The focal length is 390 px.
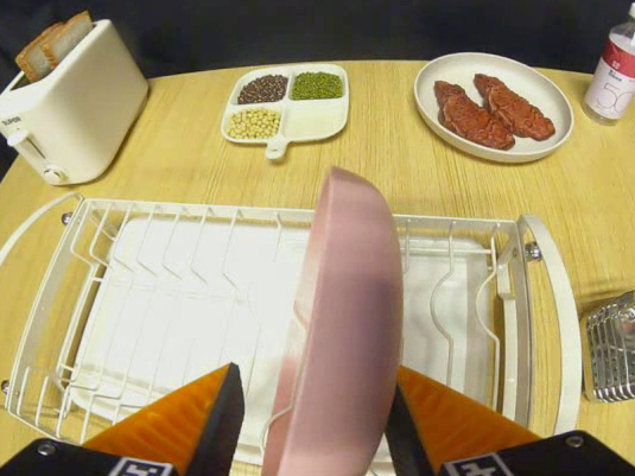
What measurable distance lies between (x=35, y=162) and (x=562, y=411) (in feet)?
1.758

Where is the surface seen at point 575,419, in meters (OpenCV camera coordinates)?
(0.119, 0.099, 0.131)

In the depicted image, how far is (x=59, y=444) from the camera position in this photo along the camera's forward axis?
69 mm

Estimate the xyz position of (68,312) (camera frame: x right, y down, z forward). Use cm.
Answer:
(-24.2, 8.9, 31.8)

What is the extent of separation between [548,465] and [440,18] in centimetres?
59.2

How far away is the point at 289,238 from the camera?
335 mm

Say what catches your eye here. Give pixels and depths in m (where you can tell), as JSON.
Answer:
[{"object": "white toaster", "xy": [69, 108], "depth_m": 0.335}, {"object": "plate", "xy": [334, 350]}, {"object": "small bottle", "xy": [620, 65], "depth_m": 0.292}, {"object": "wooden table", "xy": [202, 150], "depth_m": 0.429}, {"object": "white wire dish rack", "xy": [106, 303]}]

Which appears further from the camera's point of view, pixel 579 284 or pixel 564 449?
pixel 579 284

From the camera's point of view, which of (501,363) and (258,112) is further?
(258,112)

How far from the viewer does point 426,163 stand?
0.378m

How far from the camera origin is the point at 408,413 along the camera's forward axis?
10.9 cm

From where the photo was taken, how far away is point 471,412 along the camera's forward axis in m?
0.104

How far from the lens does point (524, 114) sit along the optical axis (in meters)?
0.375

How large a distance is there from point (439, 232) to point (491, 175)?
10.6cm

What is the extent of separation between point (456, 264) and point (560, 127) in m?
0.239

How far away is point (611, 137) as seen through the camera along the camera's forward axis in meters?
0.361

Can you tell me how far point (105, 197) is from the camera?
16.00 inches

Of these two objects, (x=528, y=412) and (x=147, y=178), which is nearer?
(x=528, y=412)
